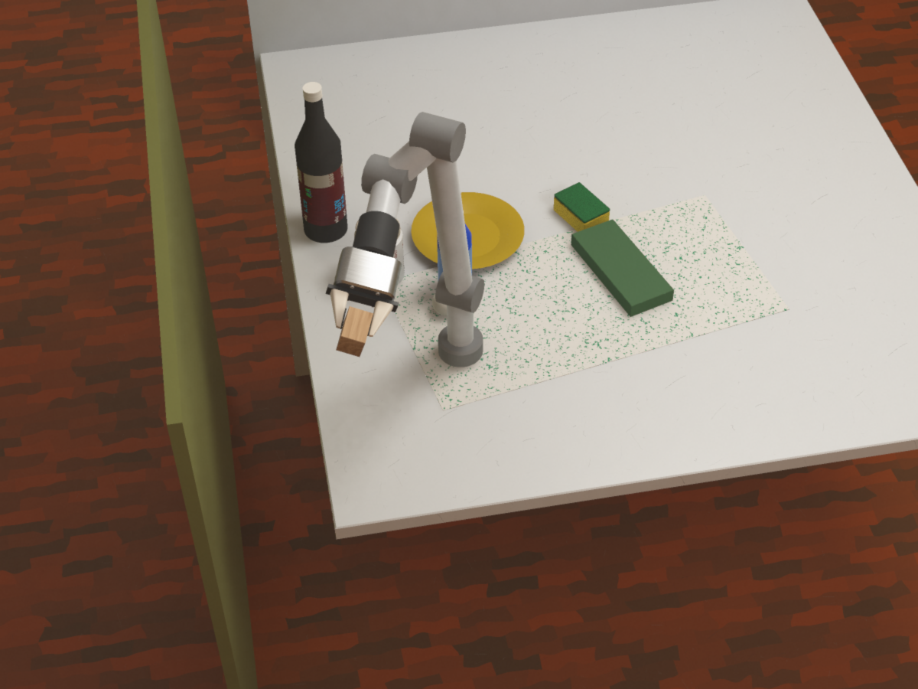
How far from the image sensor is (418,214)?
8.635ft

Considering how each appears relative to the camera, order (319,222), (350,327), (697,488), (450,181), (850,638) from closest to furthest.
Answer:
(350,327), (450,181), (319,222), (850,638), (697,488)

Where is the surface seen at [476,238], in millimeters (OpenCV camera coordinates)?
(31, -181, 2609)

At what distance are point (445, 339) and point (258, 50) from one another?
88.5 centimetres

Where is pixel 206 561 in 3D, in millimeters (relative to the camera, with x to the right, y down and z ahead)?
(-361, 311, 2186)

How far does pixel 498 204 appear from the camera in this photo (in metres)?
2.651

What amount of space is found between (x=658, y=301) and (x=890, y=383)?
388 millimetres

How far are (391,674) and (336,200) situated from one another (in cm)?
107.2

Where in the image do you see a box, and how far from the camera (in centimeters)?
(622, 268), 252.4 centimeters

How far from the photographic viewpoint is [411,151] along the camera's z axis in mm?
2026

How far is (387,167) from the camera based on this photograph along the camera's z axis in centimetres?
203.8

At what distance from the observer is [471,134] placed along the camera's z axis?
280.8cm

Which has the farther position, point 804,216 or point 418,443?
point 804,216

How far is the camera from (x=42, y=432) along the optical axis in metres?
3.558

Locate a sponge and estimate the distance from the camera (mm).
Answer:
[580, 207], 2610 mm

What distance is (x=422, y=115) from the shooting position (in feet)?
6.635

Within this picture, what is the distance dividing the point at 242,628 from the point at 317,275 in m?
0.692

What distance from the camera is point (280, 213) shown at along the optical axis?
10.794 ft

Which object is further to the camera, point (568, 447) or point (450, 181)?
point (568, 447)
